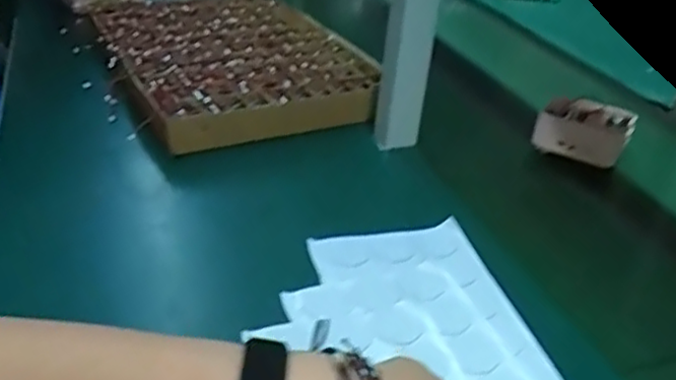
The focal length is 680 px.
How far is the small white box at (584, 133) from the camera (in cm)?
79.7
